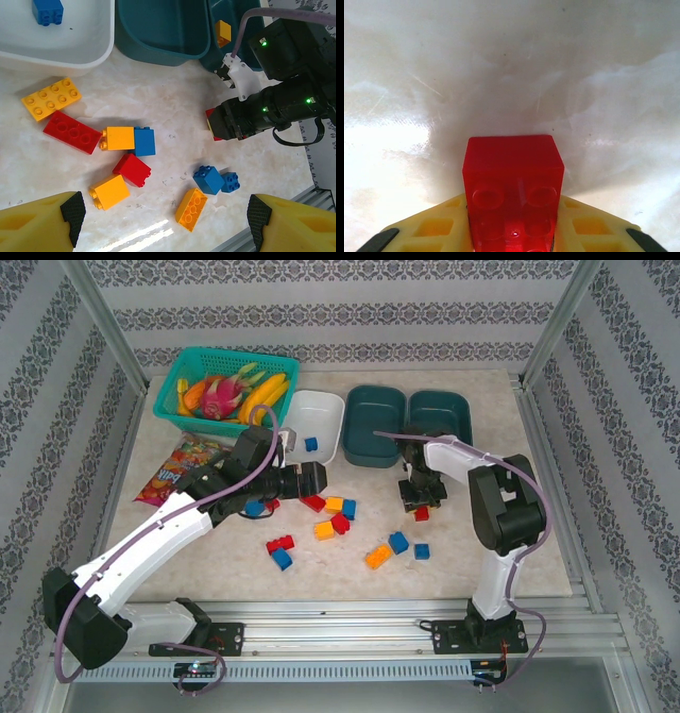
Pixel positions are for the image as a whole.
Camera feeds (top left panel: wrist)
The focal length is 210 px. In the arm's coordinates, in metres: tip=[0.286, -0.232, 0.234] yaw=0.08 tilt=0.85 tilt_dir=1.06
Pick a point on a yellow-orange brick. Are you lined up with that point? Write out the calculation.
Yellow-orange brick: pixel (223, 33)
Where the gripper would land if lowered vertically: (78, 183)
Gap right in the picture ≈ 0.248 m
Gap up in the picture ≈ 0.299 m
Picture right, in the arm's axes = (cos(yaw), sin(yaw)) = (cos(0.08), sin(0.08)) = (0.997, 0.080)
Picture up, in the arm's axes = (-sin(yaw), cos(yaw)) = (-0.080, 0.997)
Move = gap right × picture right + gap up × picture up = 0.248 × (0.997, 0.080) + 0.299 × (-0.080, 0.997) = (0.223, 0.318) m
New position = tip + move = (0.286, -0.232) + (0.223, 0.318) = (0.509, 0.086) m
Distance to move = √(0.223² + 0.318²) = 0.388 m
Lined up (within 0.02 m)? 0.388 ≥ 0.02, so no
